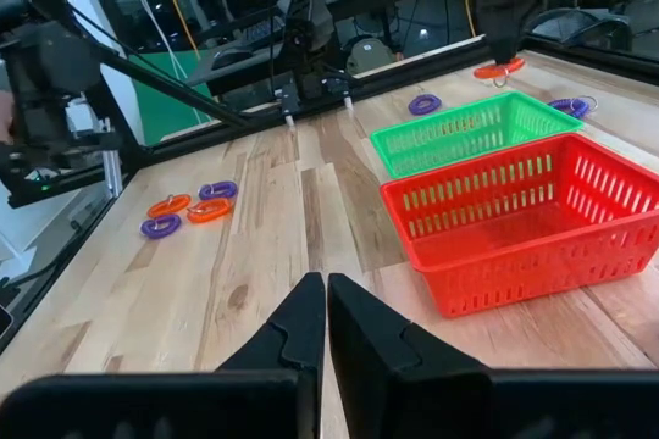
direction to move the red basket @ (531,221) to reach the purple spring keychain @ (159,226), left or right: left
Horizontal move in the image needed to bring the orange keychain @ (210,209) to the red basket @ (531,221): right.
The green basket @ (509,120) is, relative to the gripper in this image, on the right.
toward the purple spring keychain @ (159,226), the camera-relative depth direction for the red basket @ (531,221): farther
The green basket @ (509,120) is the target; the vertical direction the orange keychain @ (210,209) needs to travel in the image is up.
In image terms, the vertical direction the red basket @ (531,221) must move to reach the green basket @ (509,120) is up.
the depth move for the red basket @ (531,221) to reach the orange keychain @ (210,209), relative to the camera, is farther
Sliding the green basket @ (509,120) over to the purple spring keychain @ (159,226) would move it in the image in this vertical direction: down.
